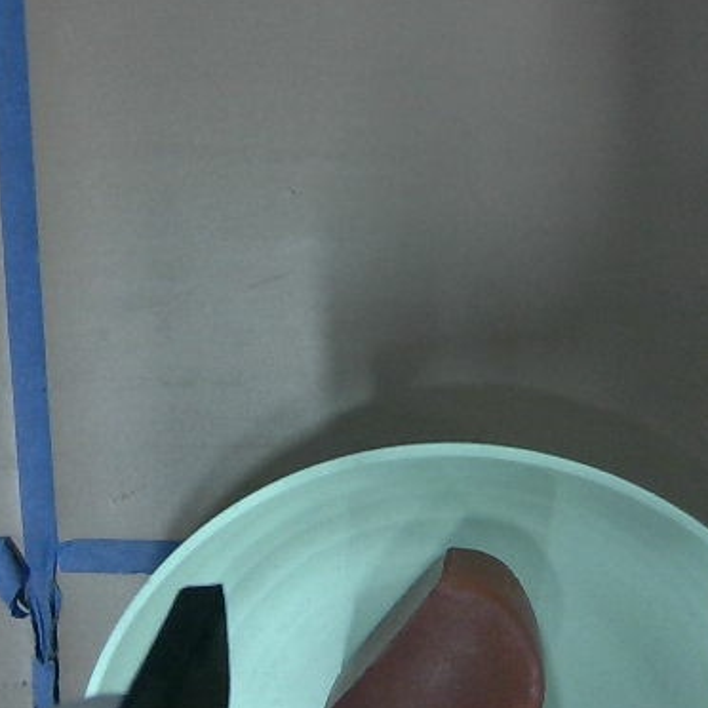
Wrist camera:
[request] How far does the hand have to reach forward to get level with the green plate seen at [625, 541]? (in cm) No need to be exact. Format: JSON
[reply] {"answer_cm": 6}
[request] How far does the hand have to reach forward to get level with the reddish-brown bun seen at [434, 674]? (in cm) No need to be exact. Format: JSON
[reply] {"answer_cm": 4}
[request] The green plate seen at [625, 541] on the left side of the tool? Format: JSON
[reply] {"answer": false}
